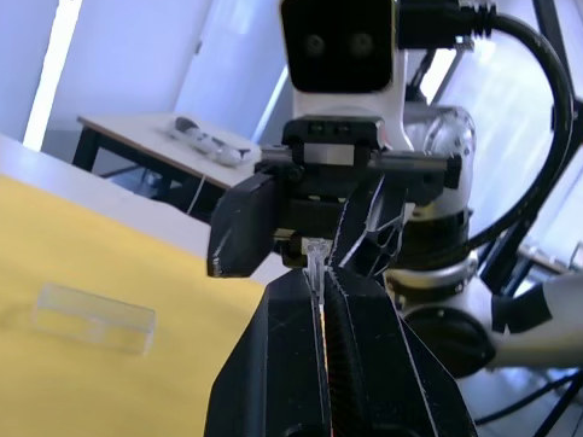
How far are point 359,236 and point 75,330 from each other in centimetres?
27.8

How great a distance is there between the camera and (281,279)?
8.3cm

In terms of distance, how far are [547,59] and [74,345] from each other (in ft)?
1.088

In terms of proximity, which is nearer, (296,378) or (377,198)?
(296,378)

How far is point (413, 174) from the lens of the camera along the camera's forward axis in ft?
0.573

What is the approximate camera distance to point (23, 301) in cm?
35.6

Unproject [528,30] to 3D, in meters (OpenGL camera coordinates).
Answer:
(0.084, 0.067, -0.176)

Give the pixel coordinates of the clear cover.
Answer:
(93, 318)

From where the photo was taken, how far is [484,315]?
13.19 inches

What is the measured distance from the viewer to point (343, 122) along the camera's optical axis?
17.9 centimetres

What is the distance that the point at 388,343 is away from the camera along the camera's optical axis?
6.8cm

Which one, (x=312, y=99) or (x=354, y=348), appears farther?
(x=312, y=99)

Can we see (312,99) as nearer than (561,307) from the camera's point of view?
Yes

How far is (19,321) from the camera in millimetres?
333

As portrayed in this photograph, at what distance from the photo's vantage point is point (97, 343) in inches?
13.61

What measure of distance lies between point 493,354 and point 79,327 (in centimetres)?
30.6

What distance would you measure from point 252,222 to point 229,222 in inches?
0.69

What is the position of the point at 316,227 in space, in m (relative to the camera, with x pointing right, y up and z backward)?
(0.010, -0.004, -0.187)
